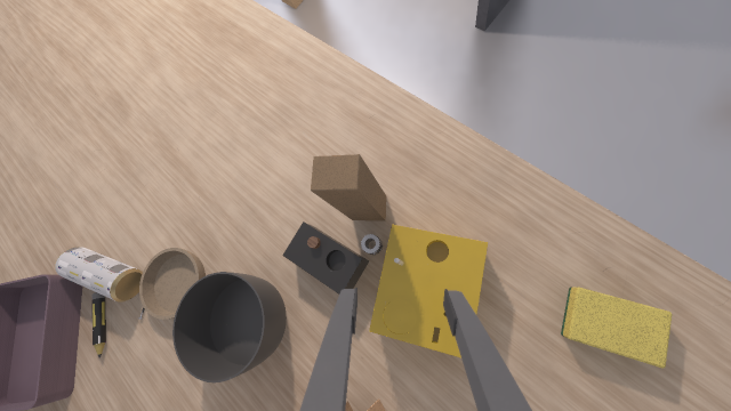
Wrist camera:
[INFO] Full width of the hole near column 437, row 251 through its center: 0.026 meters
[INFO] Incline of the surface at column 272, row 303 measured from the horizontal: 87°
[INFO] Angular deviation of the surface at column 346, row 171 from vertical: 90°
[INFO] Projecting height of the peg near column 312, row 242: 0.010 meters
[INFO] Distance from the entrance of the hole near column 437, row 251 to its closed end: 0.018 meters
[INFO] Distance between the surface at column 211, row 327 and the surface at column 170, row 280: 0.111 meters
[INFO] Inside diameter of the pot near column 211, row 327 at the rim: 0.128 meters
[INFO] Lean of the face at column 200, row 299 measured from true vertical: 3°
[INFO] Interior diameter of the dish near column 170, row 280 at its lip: 0.097 meters
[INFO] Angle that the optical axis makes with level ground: 71°
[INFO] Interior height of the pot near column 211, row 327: 0.063 meters
